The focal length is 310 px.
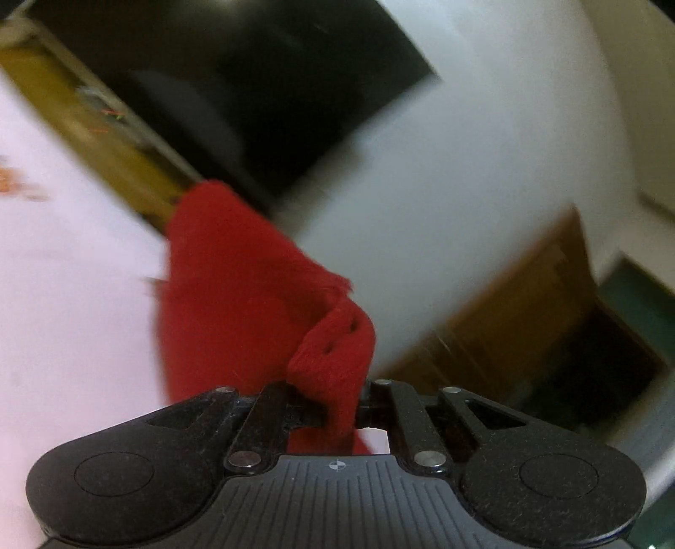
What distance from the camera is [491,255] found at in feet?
4.703

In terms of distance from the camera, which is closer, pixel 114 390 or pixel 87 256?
pixel 114 390

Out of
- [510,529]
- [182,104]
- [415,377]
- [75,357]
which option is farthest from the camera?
[415,377]

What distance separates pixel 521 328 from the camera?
1578 mm

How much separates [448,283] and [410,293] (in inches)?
7.97

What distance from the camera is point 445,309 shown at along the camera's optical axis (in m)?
1.527

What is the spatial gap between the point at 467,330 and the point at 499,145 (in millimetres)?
901

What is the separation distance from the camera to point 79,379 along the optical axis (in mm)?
162

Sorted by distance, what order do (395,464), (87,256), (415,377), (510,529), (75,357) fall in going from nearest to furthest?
(510,529), (395,464), (75,357), (87,256), (415,377)

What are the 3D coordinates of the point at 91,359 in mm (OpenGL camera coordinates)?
(-191, -52, -183)

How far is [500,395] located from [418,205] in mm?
1419

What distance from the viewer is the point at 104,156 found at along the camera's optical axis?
0.535m

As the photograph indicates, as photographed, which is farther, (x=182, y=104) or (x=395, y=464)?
(x=182, y=104)

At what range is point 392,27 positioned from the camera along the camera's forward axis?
24.23 inches

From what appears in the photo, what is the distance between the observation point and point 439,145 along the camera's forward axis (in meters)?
1.112

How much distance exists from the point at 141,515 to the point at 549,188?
5.924 feet

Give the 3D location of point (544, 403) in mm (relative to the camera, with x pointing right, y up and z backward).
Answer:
(2115, -1147, -2641)

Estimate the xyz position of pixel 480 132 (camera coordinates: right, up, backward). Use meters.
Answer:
(0.588, 0.668, -1.116)

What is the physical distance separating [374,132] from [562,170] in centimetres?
109.6

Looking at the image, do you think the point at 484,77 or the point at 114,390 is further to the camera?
the point at 484,77

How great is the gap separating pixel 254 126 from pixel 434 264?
972 millimetres

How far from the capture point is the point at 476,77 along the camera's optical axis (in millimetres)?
989

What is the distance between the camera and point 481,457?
5.8 centimetres
